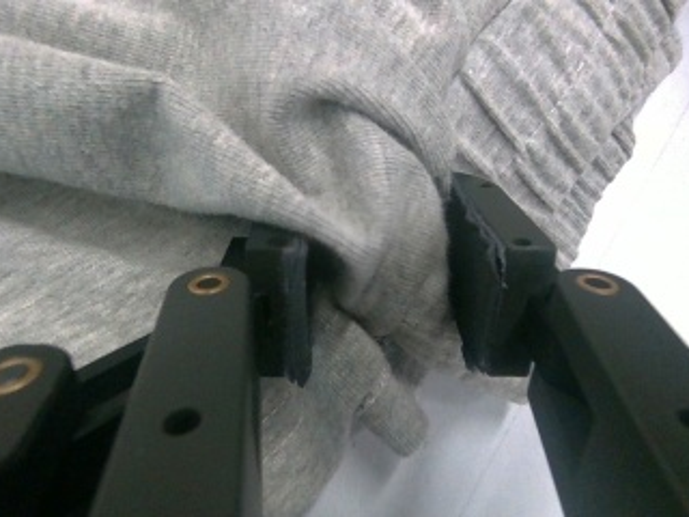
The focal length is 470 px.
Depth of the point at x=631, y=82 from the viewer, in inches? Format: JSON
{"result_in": 4.7}
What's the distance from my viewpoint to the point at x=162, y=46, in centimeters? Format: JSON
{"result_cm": 9.7}
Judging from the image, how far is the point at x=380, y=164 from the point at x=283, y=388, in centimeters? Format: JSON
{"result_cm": 4.7}
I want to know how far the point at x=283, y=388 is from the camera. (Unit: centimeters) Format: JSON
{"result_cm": 9.1}
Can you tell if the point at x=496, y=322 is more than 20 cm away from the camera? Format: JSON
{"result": false}
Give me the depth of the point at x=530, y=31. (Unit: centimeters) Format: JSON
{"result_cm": 10.6}
